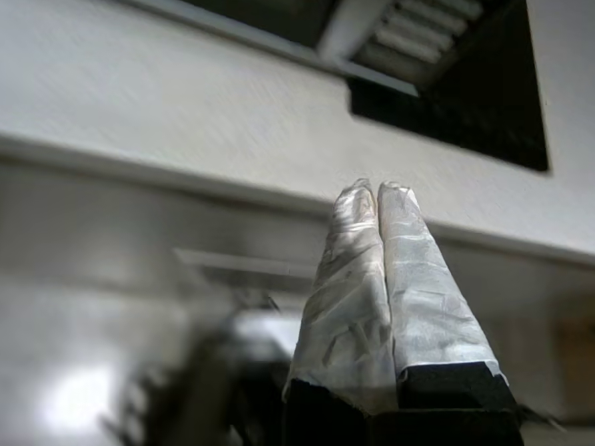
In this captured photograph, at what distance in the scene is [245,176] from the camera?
0.410 metres

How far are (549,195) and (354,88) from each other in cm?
29.5

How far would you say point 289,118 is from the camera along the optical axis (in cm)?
44.9

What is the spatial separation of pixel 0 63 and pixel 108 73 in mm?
79

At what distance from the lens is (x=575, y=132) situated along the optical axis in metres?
0.598

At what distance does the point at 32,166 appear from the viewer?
380 millimetres

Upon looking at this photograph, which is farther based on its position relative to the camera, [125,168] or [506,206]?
[506,206]

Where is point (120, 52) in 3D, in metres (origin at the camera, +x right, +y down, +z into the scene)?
(-0.160, -0.155, 0.410)

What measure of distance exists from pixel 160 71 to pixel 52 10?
0.335ft

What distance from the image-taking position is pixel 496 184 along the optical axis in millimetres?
520

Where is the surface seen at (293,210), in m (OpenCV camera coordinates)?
(-0.004, -0.013, 0.426)

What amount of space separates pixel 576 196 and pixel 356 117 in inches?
13.19

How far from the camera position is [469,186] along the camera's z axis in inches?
19.88

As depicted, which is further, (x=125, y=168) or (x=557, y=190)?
(x=557, y=190)

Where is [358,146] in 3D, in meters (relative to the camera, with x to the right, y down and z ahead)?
(0.065, -0.082, 0.466)

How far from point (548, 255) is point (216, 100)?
0.432m

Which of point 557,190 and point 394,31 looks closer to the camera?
point 394,31

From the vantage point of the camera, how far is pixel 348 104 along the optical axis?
478mm

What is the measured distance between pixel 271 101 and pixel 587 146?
0.474 m

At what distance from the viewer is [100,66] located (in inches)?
15.77

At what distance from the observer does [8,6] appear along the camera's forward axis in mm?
393
